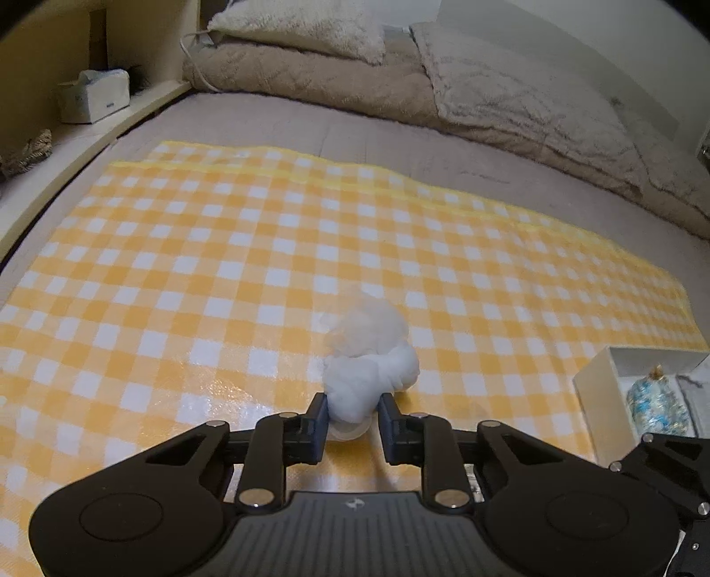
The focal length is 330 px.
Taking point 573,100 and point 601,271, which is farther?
point 573,100

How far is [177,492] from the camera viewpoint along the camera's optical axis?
5.8 cm

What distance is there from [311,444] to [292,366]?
0.395 feet

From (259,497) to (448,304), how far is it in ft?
0.839

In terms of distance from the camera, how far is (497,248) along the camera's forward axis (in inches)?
13.95

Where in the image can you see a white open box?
(639, 391)

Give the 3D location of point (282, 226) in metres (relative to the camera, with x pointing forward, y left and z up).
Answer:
(0.298, 0.069, 0.093)

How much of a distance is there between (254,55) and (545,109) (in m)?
0.666

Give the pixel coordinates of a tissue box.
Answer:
(93, 96)

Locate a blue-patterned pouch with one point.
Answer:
(657, 406)

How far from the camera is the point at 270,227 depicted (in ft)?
0.959

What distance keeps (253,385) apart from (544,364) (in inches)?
9.72

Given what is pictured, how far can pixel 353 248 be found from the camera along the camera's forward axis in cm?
30.3

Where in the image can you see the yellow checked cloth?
[222,266]

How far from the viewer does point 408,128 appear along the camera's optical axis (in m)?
0.572

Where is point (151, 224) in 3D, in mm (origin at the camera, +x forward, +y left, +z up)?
(258, 191, 94)

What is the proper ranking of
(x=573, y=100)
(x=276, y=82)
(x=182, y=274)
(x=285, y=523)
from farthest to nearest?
(x=573, y=100) > (x=276, y=82) > (x=182, y=274) > (x=285, y=523)

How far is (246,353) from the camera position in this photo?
0.689ft

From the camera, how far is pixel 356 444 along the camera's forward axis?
191 millimetres

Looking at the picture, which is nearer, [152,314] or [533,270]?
[152,314]

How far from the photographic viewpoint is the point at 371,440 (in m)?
0.194

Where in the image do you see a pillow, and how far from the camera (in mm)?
(444,80), 544 mm
